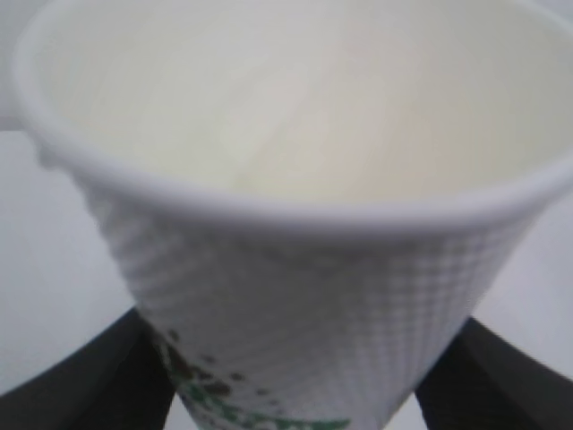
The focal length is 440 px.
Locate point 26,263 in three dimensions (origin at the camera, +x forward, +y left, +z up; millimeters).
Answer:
(257, 150, -37)

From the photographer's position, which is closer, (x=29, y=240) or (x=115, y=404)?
(x=115, y=404)

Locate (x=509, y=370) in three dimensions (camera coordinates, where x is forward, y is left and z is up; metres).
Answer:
(0.076, -0.038, -0.029)

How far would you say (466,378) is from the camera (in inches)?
3.24

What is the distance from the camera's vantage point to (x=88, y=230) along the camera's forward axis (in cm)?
28.2

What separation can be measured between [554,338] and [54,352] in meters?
0.264

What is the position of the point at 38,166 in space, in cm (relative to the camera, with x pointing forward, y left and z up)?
(32.8, 18.3, 2.5)

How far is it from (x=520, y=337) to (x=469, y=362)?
19.7cm

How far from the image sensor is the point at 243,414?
87mm

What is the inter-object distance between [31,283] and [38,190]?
8.6cm

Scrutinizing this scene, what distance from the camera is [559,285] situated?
280mm

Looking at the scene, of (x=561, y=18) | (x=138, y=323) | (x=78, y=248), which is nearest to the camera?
(x=138, y=323)

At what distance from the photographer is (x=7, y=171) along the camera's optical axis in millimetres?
320

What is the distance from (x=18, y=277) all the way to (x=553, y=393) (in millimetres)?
263

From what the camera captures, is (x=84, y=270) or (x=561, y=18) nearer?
(x=84, y=270)

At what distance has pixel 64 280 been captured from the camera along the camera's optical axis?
250 millimetres

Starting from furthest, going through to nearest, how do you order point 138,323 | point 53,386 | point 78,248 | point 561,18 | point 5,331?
1. point 561,18
2. point 78,248
3. point 5,331
4. point 138,323
5. point 53,386

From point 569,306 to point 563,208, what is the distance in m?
0.107

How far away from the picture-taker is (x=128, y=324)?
0.307ft

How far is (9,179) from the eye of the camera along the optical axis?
1.028ft

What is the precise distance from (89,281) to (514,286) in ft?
0.835

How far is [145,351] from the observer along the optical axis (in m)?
0.091

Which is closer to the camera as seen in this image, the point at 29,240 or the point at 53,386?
the point at 53,386
